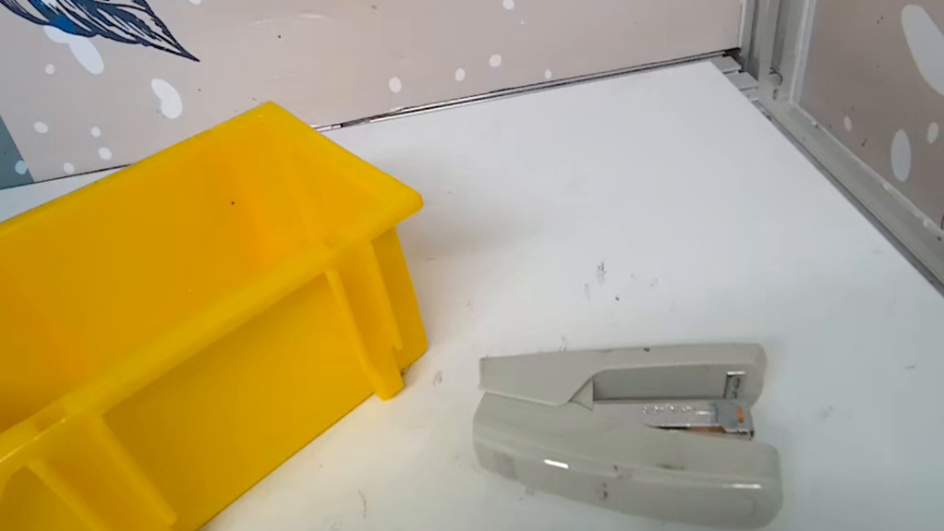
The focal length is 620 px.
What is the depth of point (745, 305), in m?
0.275
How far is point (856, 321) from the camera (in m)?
0.263
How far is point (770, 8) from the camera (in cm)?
46.7
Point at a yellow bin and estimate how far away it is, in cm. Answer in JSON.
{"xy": [175, 367], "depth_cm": 18.0}
